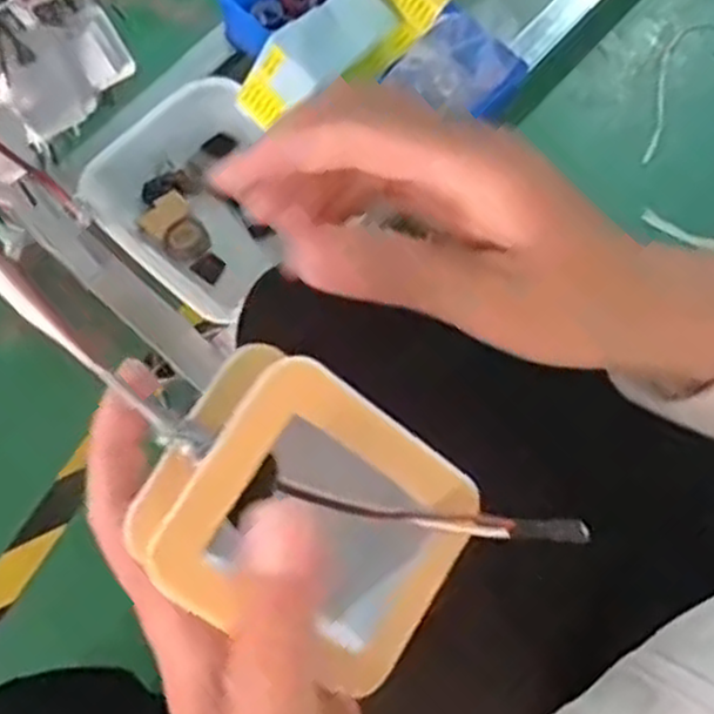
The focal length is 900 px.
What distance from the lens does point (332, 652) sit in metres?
0.236

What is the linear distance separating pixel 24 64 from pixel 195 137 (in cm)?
57.8

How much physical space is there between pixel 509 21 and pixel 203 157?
557 millimetres

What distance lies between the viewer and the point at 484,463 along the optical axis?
412 millimetres

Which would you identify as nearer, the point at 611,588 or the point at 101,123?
the point at 611,588

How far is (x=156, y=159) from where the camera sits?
1112 millimetres

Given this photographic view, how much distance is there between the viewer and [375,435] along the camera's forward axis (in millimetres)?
236

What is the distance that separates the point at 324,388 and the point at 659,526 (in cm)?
22.7

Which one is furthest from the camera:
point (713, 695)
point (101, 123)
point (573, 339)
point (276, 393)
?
point (101, 123)

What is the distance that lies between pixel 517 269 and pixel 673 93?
1104mm

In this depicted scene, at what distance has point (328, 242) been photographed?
258 millimetres

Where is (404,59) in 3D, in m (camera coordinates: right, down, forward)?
(0.056, -0.348, 1.028)

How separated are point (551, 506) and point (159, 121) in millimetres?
859

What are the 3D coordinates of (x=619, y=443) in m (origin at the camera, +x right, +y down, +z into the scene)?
(0.111, 0.036, 0.392)

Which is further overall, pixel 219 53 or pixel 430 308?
pixel 219 53

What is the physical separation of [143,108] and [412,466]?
963mm

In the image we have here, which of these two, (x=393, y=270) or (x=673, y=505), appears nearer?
(x=393, y=270)

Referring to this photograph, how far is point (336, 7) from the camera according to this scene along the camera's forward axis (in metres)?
1.067

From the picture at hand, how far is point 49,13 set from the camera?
0.855 m

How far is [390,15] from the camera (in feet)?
3.570

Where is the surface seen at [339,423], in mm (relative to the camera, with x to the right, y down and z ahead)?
(-4, 17, 231)

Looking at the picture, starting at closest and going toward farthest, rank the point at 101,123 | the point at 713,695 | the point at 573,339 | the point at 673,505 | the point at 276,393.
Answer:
the point at 276,393
the point at 713,695
the point at 573,339
the point at 673,505
the point at 101,123

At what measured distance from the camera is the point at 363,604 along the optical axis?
257 mm
